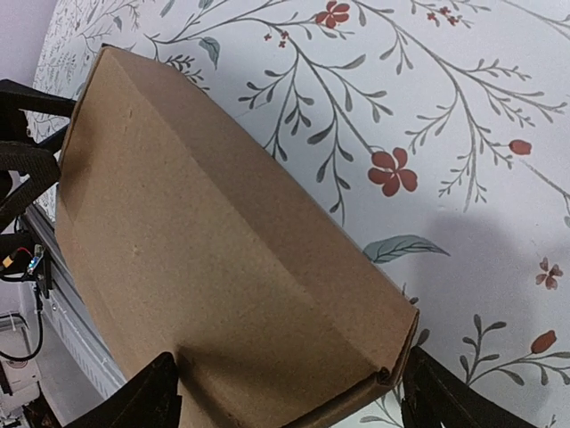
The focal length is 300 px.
Q: Find the depth of the spot at pixel (314, 40). Tell me briefly.
A: Roughly 11.7 cm from the viewpoint.
Q: Where along the depth axis is the box at pixel (222, 259), counting from the camera? Answer in a sentence.
A: Its depth is about 8.1 cm.
Q: Check which of the spot at pixel (365, 197) and the spot at pixel (223, 74) is farther from the camera. Answer in a sentence.
A: That's the spot at pixel (223, 74).
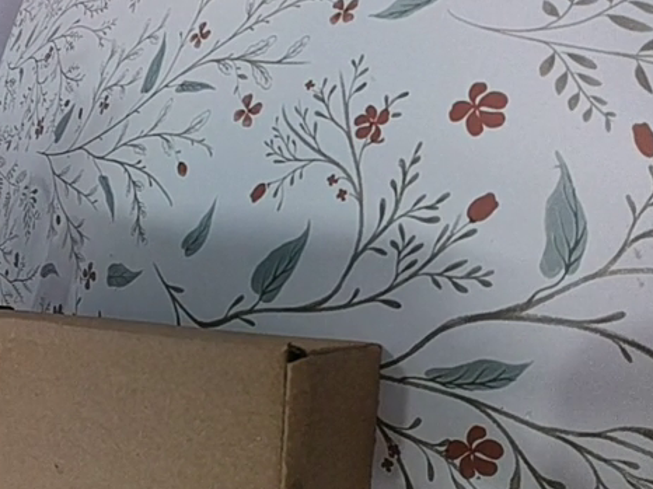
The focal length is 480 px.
Q: Find the depth of the spot at pixel (269, 100). Tell me briefly.
A: Roughly 17.8 cm from the viewpoint.
Q: Where along the depth axis is the small notch at pixel (290, 350), counting from the camera? Answer in a sentence.
A: Its depth is about 9.5 cm.
Q: Check which of the spot at pixel (84, 212) and the spot at pixel (238, 124) is farther from the camera. Answer in a sentence.
A: That's the spot at pixel (84, 212).
